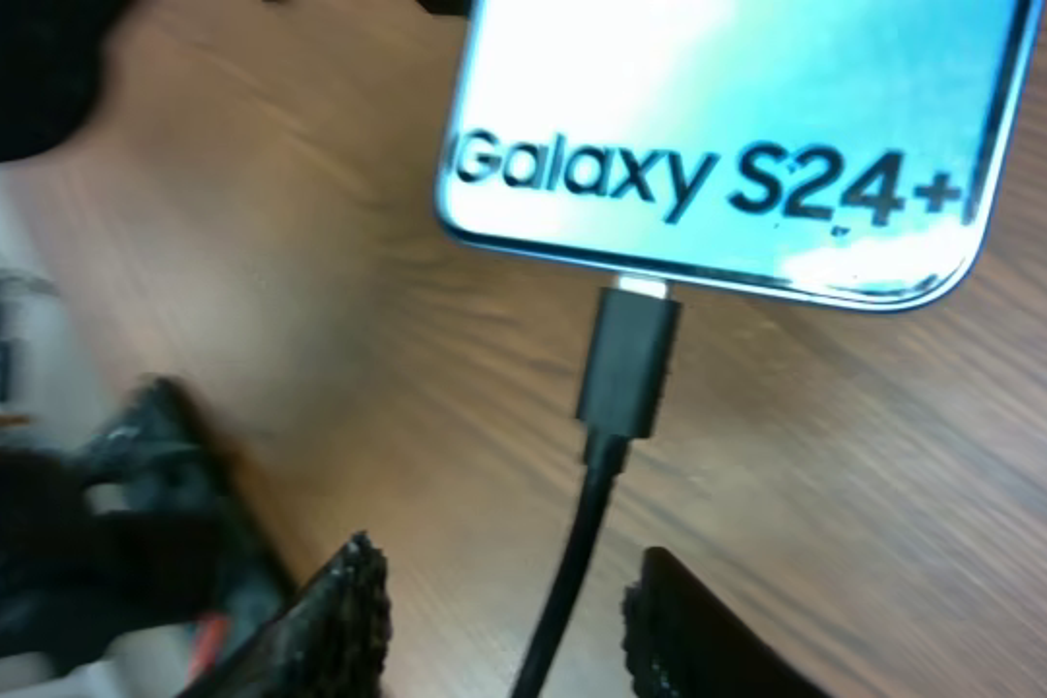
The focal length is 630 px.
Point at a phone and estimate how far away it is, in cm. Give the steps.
Location: (729, 144)
Edge pixels: (443, 155), (1003, 155)
Apparent size = 1003 − 443 = 560 px
Real size ≈ 7.1 cm
Distance = focal length × real size / apparent size = 630 × 7.1 / 560 = 8.0 cm
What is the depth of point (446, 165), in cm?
9.7
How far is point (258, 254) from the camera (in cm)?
45.7
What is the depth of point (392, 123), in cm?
43.0
